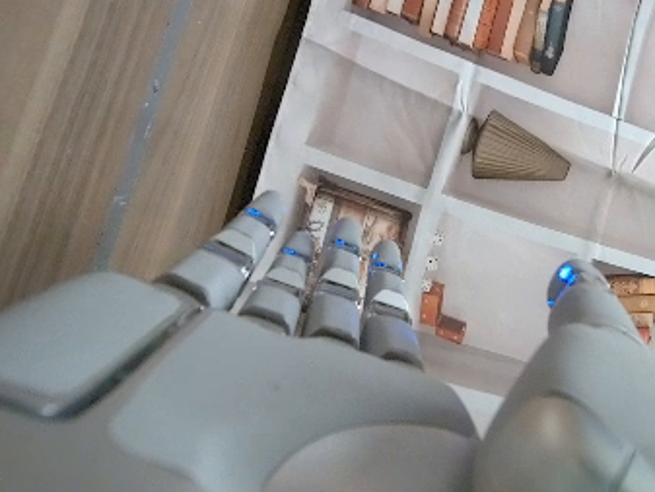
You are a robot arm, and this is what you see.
Please identify which of the spot at (243, 4) and the spot at (465, 4) is nearest the camera. Answer in a sentence. The nearer one is the spot at (243, 4).
Can you estimate how far the spot at (296, 203) is from the spot at (47, 259)? Tell me briefly. roughly 27.3 centimetres
Depth comparison between the spot at (47, 259) and the spot at (296, 203): which is farther? Answer in a sentence. That would be the spot at (296, 203).
Estimate how far from the lens the spot at (263, 115) is. Answer in a sentence. I'd say 48.1 centimetres.
Find the depth of the spot at (611, 102). Tell me briefly. Close to 47.3 centimetres.
